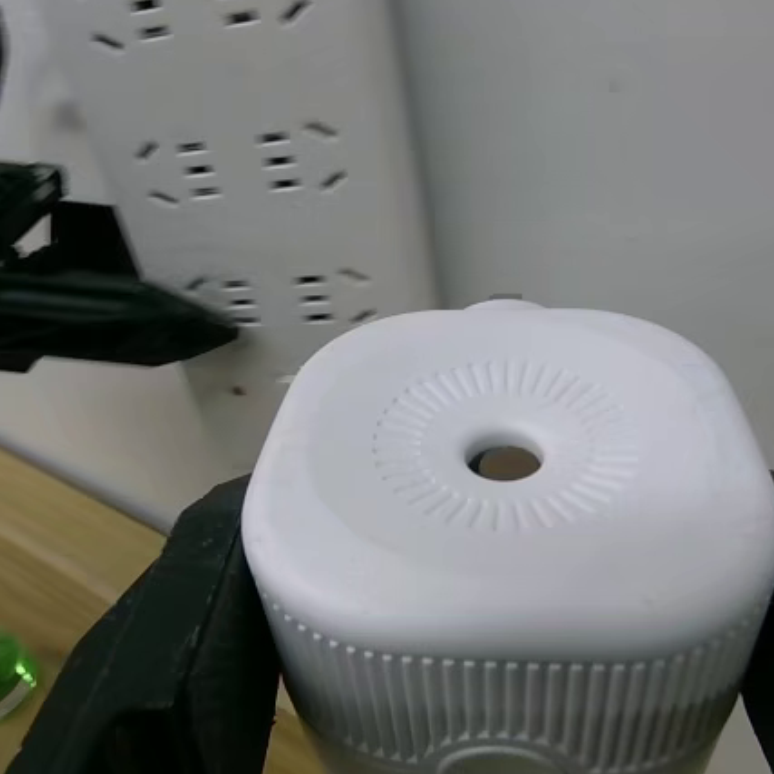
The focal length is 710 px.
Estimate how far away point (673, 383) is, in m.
0.084
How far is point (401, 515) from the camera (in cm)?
7.0
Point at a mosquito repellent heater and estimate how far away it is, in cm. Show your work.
Pixel: (513, 530)
Edge pixels: (245, 543), (767, 596)
Apparent size = √((767 - 245)² + (596 - 543)²) = 525 px
Physical size ≈ 5.0 cm
Depth = focal length × physical size / apparent size = 710 × 5.0 / 525 = 6.8 cm
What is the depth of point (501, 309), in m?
0.099
